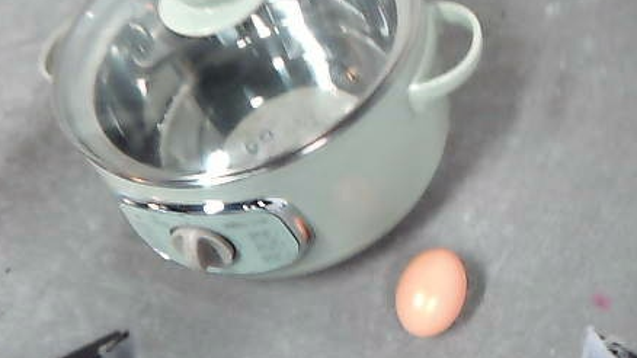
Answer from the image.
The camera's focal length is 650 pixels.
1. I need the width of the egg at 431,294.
0.044 meters
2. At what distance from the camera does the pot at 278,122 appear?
0.511 meters
